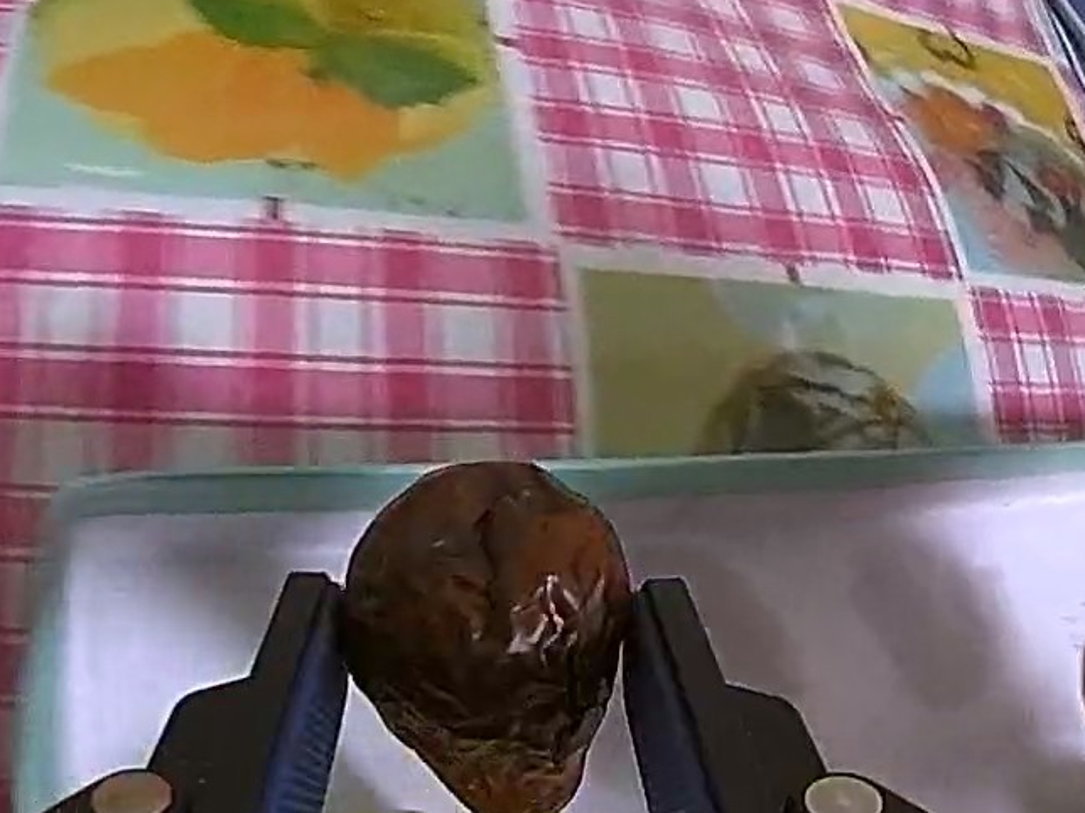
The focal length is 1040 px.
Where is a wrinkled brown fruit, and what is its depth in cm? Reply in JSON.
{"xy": [491, 663], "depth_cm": 10.1}
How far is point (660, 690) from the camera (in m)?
0.094
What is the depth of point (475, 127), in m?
0.235
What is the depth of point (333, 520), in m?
0.171
